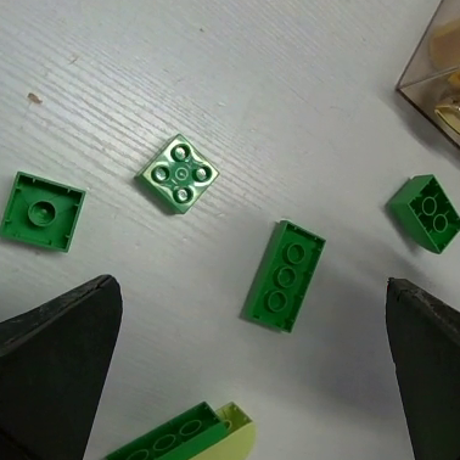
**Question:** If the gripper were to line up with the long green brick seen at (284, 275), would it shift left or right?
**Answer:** right

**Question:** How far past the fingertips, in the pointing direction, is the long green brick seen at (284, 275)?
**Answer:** 9.0 centimeters

